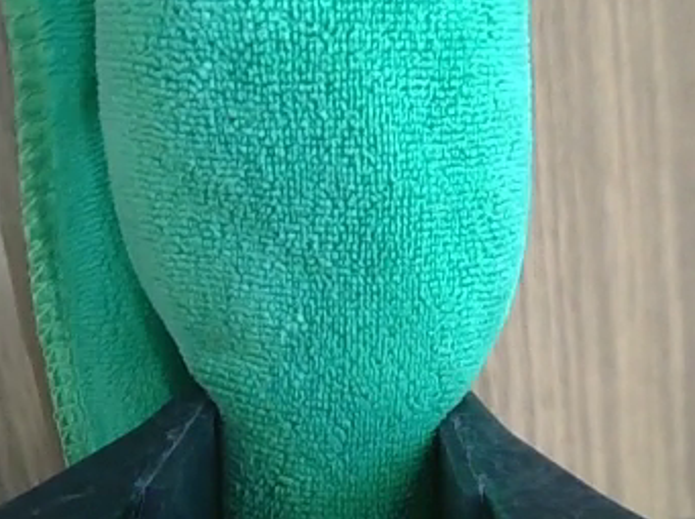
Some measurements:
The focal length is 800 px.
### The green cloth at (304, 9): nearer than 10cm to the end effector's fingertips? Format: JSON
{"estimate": true}

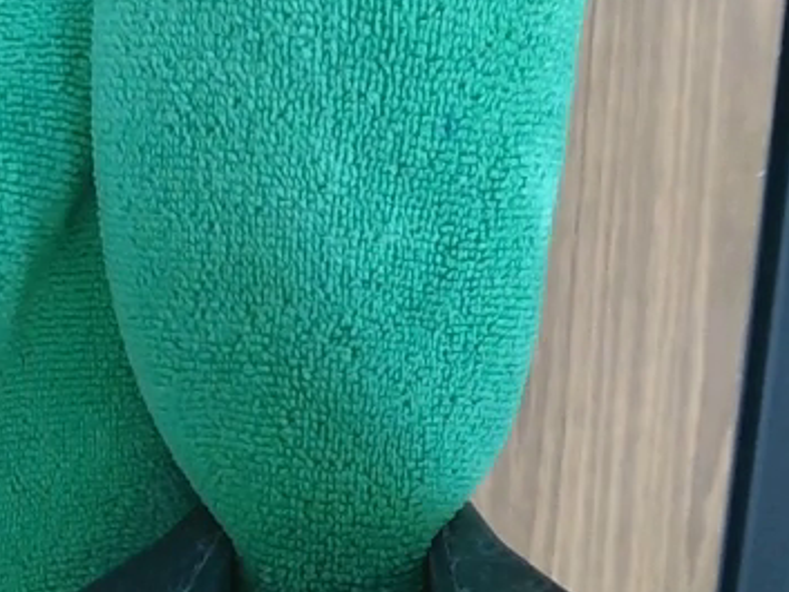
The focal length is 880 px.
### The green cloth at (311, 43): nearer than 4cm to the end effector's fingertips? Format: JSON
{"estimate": false}

